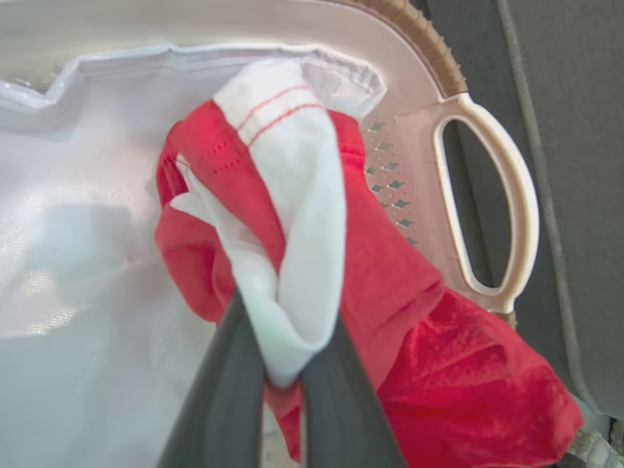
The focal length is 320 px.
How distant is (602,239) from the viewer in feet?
0.836

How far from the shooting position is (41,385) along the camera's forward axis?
0.141 m

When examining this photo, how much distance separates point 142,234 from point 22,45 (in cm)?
10.3

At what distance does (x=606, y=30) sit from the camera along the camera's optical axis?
210mm

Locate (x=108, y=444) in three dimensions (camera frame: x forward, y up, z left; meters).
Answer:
(0.159, -0.114, 0.109)

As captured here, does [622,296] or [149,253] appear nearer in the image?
[149,253]

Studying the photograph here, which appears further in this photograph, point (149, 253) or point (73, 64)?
point (149, 253)

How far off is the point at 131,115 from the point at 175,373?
146 mm

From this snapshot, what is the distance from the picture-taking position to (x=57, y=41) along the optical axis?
3.72 inches

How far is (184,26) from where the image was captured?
11.7 cm

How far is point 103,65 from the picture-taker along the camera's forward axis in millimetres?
111

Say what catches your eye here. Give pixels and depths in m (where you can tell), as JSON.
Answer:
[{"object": "red clothing", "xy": [409, 312]}, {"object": "basket", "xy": [514, 195], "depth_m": 0.162}]

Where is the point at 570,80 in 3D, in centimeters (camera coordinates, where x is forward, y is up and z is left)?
(23.6, 10.9, -18.4)

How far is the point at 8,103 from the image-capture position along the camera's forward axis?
10.0 centimetres

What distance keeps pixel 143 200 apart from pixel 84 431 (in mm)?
126

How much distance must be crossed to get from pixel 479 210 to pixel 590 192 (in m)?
0.108

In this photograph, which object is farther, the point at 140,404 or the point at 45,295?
the point at 140,404

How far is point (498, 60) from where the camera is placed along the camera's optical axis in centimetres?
27.1
